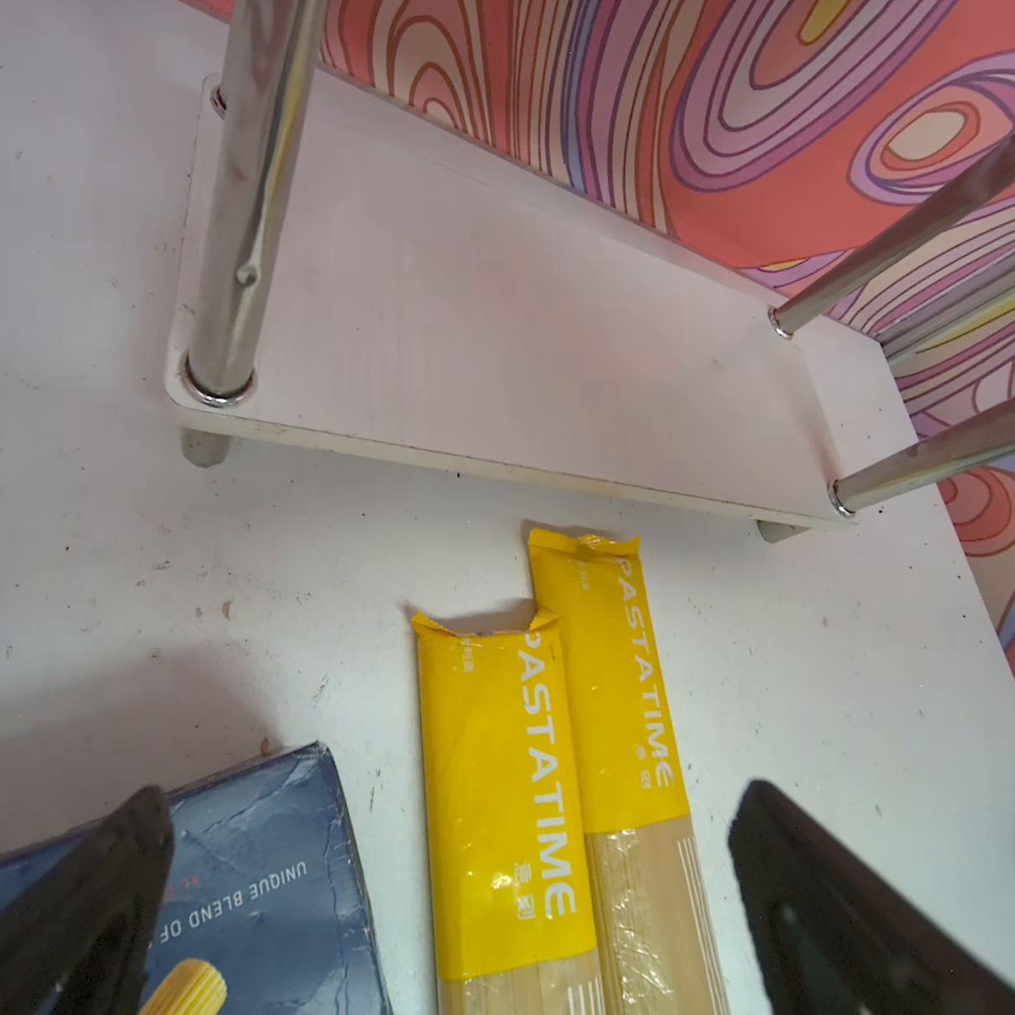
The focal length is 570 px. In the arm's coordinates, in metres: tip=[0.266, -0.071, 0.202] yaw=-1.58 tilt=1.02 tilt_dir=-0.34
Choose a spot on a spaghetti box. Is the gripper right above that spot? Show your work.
Spaghetti box: pixel (266, 911)
Where the gripper would land: (277, 818)
Error right in the image ≈ 0.000 m
Error up in the image ≈ -0.025 m
Image right, in the arm's axes = (cos(yaw), sin(yaw)) = (cos(-1.58), sin(-1.58)) = (-0.009, -1.000)
Image up, in the arm's axes = (-sin(yaw), cos(yaw)) = (1.000, -0.009)
Move = error right × image right + error up × image up = 0.000 × (-0.009, -1.000) + (-0.025) × (1.000, -0.009) = (-0.025, 0.000) m
Goal = tip + move = (0.266, -0.071) + (-0.025, 0.000) = (0.241, -0.071) m
Length of the move = √((-0.025)² + 0.000²) = 0.025 m
Lined up (within 0.02 m)? 0.025 ≥ 0.02, so no
